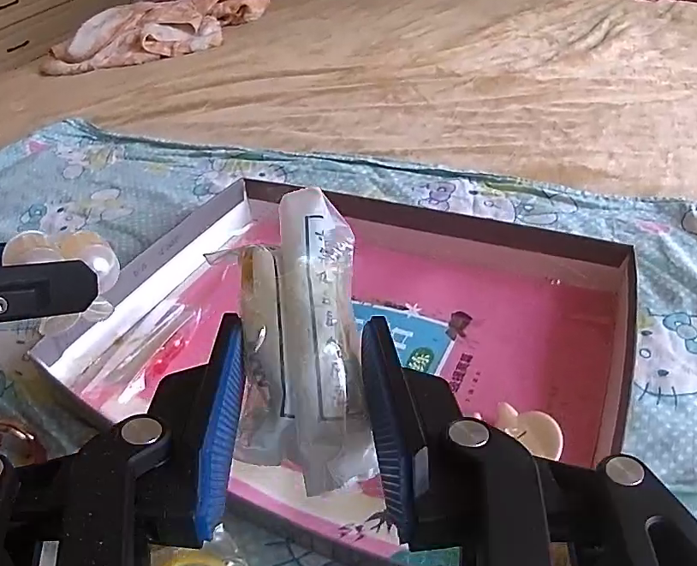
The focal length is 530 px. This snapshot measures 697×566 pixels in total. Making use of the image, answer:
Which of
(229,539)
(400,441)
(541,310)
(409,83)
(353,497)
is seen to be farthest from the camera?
(409,83)

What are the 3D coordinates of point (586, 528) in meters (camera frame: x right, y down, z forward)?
(0.038, 0.040, 0.071)

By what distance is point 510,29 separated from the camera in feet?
2.66

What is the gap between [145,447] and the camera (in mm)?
76

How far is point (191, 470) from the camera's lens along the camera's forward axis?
77mm

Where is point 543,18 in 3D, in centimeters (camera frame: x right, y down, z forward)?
(38.4, -48.7, 86.2)

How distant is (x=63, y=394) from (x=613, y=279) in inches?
13.26

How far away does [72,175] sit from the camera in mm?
536

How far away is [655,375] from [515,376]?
85 mm

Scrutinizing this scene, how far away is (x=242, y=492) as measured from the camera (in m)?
0.24

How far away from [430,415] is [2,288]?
13.1cm

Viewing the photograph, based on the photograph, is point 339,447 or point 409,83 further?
point 409,83

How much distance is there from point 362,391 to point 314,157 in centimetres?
41.6

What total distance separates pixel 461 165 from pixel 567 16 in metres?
0.67

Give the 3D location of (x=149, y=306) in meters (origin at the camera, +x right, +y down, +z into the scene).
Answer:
(-0.137, 0.019, 0.348)

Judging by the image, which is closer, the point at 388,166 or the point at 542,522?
the point at 542,522

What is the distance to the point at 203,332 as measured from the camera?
32.6 centimetres

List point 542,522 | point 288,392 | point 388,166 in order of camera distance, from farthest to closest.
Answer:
point 388,166 → point 288,392 → point 542,522

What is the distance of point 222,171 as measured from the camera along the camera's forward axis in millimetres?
503

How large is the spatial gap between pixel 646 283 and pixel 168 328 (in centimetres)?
32.6

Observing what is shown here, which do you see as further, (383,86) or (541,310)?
(383,86)

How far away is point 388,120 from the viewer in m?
0.57

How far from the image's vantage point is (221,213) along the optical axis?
0.40 m
